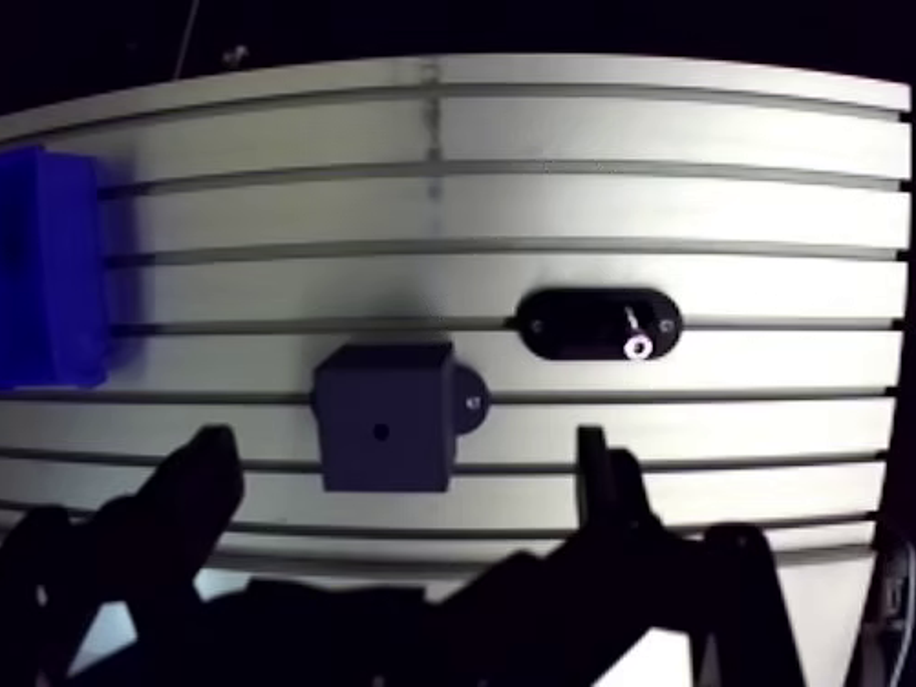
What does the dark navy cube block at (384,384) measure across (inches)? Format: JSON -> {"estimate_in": 3.1}
